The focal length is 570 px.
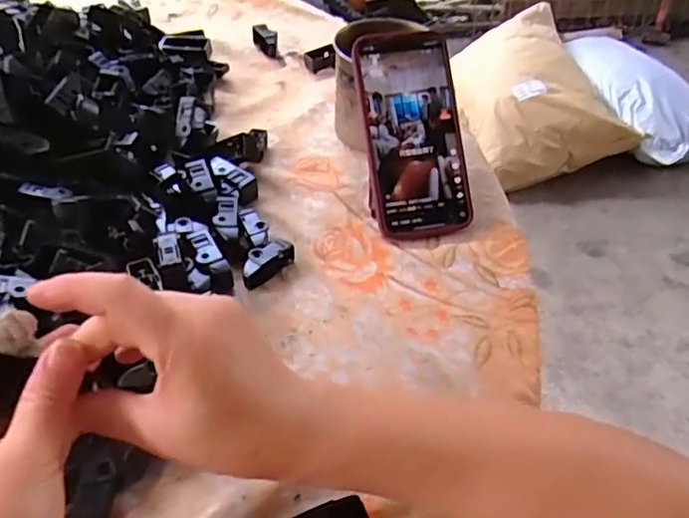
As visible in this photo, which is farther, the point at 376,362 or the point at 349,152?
the point at 349,152

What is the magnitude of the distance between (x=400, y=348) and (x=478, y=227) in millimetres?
132

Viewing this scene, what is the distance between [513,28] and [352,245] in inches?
52.18

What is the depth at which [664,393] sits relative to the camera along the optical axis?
1177 mm

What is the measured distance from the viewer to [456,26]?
75.67 inches

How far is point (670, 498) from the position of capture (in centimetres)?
28.1

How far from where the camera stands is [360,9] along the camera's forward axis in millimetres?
1808

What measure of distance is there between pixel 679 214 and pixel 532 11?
25.85 inches

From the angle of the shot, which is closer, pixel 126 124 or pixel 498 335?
pixel 498 335

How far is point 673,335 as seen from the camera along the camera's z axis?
126.9 centimetres

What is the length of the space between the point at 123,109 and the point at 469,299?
35.4 cm

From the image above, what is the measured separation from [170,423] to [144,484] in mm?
107

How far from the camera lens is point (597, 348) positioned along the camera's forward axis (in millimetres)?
1239

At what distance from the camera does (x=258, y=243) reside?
0.427 meters

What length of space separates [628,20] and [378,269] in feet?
5.357

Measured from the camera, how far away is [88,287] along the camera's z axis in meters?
0.231

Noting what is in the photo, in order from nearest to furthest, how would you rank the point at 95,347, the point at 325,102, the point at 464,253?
the point at 95,347 → the point at 464,253 → the point at 325,102

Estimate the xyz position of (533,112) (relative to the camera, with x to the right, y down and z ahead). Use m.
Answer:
(0.460, -0.358, 1.395)

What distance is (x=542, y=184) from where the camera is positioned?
152.2 centimetres

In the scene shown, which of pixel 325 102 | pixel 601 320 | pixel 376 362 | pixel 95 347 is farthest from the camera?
pixel 601 320

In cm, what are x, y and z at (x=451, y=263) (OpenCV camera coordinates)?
(8.2, 0.3, 43.6)

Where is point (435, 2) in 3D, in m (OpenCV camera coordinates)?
(0.312, -0.877, 1.958)

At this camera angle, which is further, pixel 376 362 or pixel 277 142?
pixel 277 142
